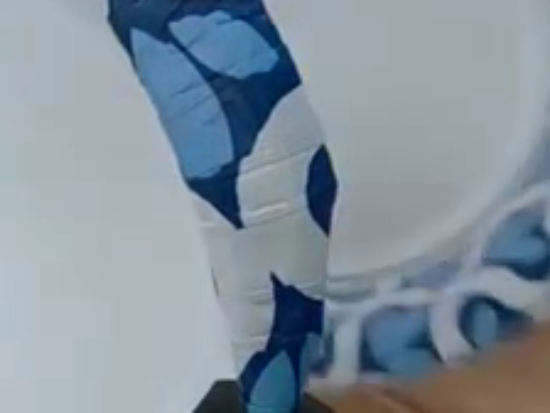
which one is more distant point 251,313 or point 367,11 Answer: point 367,11
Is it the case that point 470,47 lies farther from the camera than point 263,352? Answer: Yes
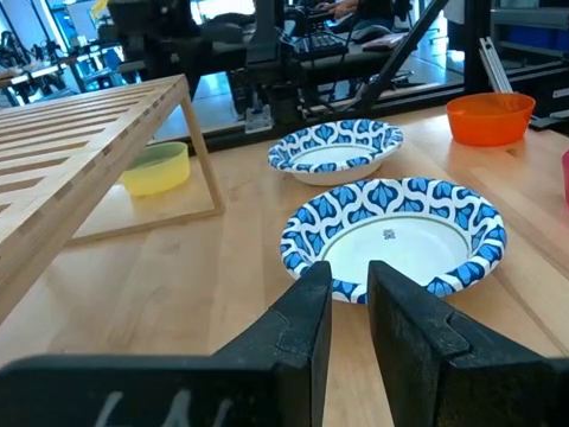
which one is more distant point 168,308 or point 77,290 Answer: point 77,290
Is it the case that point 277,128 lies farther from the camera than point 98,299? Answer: Yes
